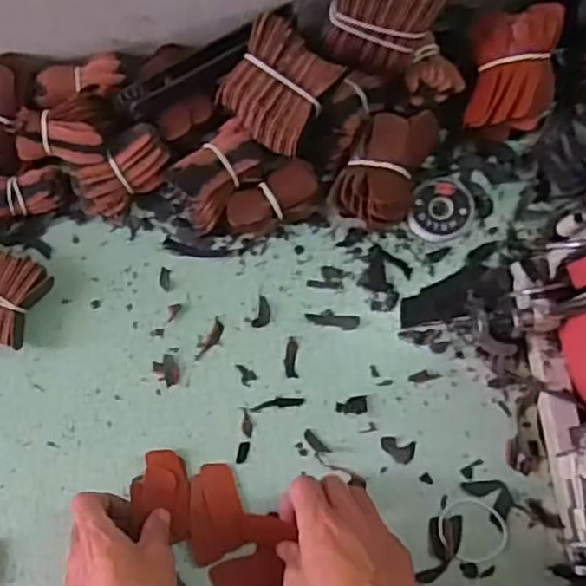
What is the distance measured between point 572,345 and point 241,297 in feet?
0.817

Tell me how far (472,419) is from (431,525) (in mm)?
91

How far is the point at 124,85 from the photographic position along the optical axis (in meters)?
0.553

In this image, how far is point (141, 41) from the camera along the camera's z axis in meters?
0.560

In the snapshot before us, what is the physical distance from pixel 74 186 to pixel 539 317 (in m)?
0.373

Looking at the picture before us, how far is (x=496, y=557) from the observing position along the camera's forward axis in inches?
20.98

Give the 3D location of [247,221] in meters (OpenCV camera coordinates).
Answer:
(-0.039, -0.055, 0.558)

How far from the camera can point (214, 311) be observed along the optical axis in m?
0.560

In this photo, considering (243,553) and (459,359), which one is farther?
(459,359)

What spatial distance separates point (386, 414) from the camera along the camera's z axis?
0.552 metres

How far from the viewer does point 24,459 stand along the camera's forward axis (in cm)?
51.6

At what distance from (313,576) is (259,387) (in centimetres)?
16.6

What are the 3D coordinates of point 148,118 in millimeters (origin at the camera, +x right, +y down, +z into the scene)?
(-118, -137, 553)

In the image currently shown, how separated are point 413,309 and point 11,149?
0.350 metres

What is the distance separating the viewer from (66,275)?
555 mm

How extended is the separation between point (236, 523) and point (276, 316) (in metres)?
0.171

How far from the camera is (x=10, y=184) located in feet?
1.766

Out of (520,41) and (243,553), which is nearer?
(243,553)

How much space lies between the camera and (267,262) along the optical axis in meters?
0.573

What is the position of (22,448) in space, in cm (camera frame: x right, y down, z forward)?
(-22.4, 12.8, 51.8)
